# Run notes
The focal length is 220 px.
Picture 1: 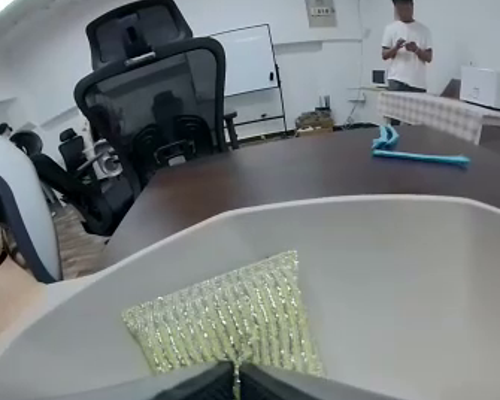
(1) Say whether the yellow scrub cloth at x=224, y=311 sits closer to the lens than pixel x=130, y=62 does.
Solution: Yes.
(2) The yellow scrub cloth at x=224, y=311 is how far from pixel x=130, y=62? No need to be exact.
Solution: 80 cm.
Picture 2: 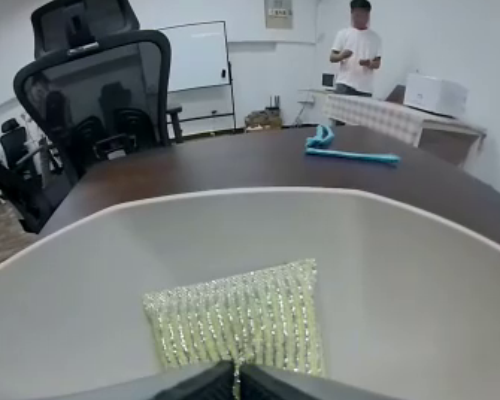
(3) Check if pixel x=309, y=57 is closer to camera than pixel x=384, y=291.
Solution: No.
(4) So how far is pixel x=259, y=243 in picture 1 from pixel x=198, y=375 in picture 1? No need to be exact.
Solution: 7 cm.
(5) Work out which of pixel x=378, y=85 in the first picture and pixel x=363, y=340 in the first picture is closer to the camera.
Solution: Pixel x=363, y=340 in the first picture.
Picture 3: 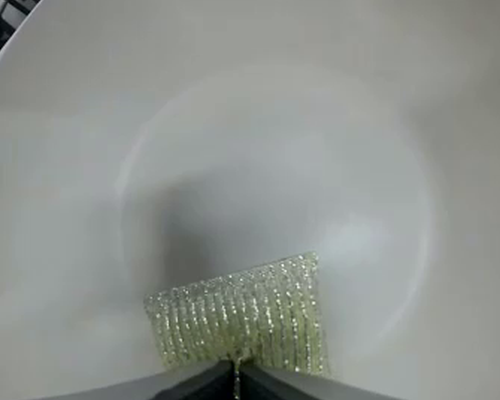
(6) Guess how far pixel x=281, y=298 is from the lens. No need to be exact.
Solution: 12 cm.
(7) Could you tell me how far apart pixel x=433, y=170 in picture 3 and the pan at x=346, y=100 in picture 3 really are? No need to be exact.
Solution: 6 cm.
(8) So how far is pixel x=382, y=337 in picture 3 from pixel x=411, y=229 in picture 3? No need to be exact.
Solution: 6 cm.
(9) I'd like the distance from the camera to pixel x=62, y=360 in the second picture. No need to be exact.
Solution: 8 cm.
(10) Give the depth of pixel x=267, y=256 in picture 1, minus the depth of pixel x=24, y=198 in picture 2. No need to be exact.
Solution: -88 cm.
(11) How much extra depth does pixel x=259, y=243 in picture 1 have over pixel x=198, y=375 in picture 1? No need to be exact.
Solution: 4 cm.
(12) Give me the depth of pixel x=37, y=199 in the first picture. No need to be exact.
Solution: 11 cm.
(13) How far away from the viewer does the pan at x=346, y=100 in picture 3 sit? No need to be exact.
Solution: 12 cm.
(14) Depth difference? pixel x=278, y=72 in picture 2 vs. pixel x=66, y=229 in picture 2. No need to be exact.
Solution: 367 cm.
